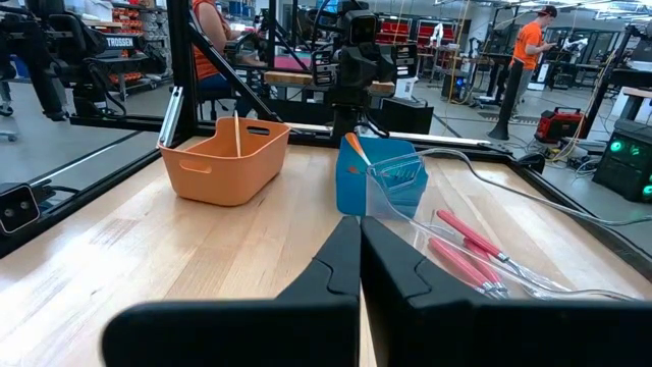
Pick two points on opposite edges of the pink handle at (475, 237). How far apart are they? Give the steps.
Real size ≈ 10.4 cm
Opposite edges: (438, 210), (504, 259)
Size in the image = sqrt((504 - 438)^2 + (259 - 210)^2) = 82 px
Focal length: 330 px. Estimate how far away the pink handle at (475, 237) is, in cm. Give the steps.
Distance from the camera = focal length * real size / size in the image = 330 * 10.4 / 82 = 41.9 cm
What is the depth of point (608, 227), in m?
0.462
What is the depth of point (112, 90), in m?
0.797
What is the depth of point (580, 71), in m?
4.581
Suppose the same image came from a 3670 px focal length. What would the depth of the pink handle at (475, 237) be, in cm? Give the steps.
Distance from the camera = focal length * real size / size in the image = 3670 * 10.4 / 82 = 465.5 cm
